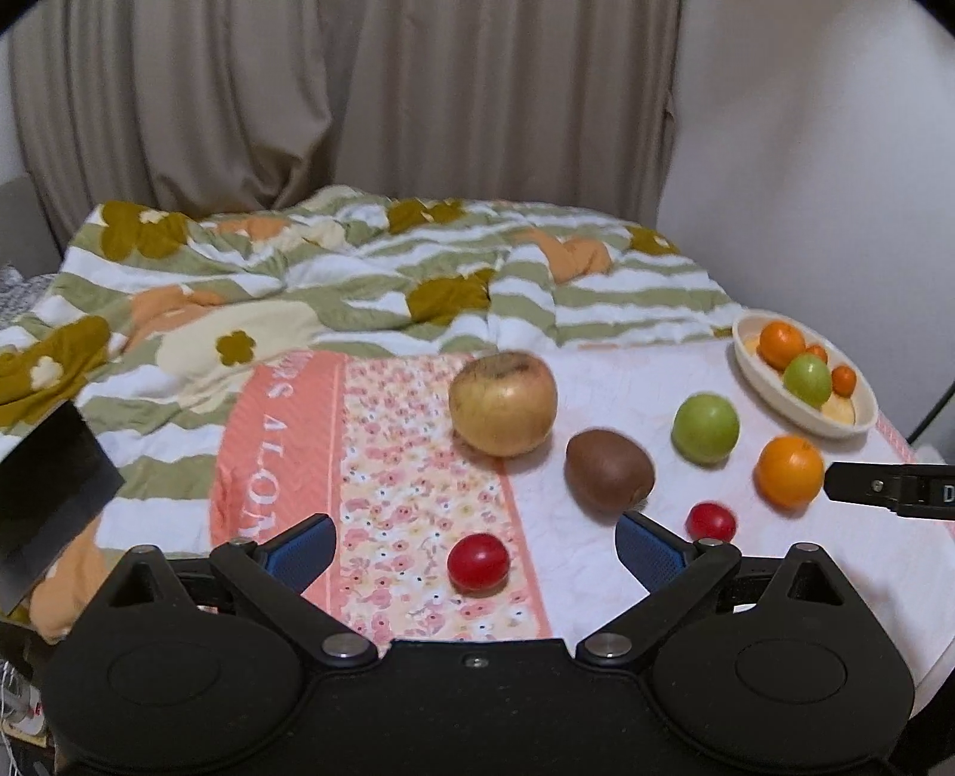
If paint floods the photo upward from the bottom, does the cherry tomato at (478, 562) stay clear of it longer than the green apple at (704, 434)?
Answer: no
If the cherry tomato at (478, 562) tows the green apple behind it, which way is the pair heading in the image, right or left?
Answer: left
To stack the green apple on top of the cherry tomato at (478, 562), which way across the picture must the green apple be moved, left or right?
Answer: left
